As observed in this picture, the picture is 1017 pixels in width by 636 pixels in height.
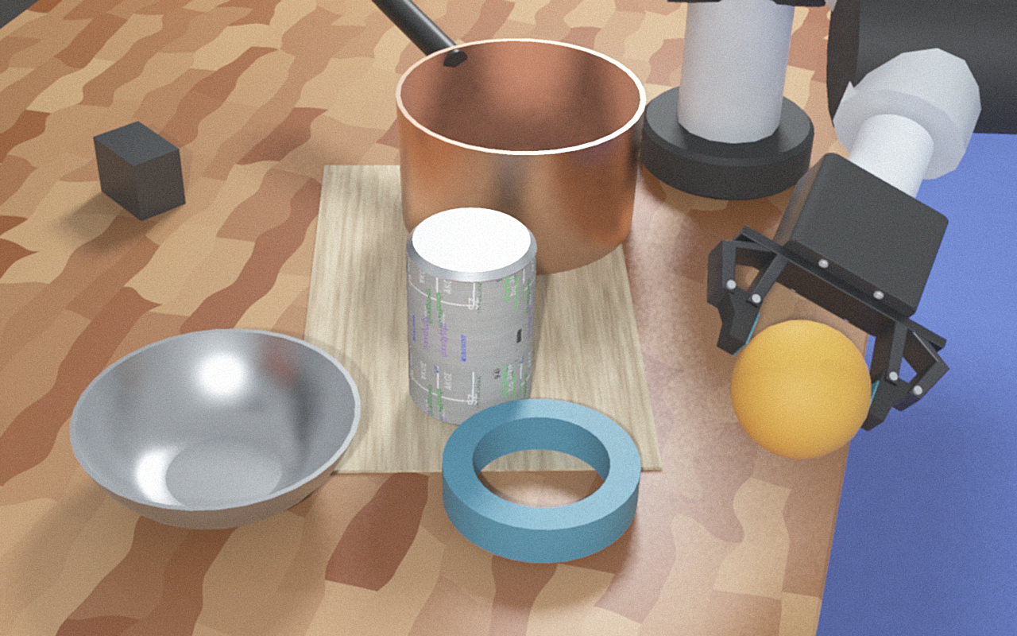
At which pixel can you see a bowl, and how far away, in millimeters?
(215,426), 891 millimeters

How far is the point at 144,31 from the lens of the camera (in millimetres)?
1336

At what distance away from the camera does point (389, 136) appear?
119.2 centimetres

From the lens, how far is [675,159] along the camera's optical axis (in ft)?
3.666

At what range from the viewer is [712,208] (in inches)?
43.85

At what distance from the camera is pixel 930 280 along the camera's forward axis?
2527 mm

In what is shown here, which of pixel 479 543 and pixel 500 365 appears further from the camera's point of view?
pixel 500 365

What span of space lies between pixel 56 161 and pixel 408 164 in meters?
0.295

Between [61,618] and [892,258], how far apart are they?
47.0 centimetres

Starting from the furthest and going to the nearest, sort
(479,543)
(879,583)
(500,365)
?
(879,583)
(500,365)
(479,543)

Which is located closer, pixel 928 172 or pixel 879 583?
pixel 928 172

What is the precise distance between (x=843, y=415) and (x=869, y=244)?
0.105 m

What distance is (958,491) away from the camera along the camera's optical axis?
6.901 ft

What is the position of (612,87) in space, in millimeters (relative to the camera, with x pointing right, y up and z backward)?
(74, 164, -1096)

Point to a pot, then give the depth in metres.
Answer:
(520, 117), 1.146 metres

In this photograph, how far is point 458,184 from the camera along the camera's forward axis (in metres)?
1.002

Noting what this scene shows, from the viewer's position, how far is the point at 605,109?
1.110 metres

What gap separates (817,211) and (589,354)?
8.00 inches

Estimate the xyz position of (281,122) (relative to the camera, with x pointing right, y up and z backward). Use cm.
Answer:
(-17.8, 15.3, -120.6)
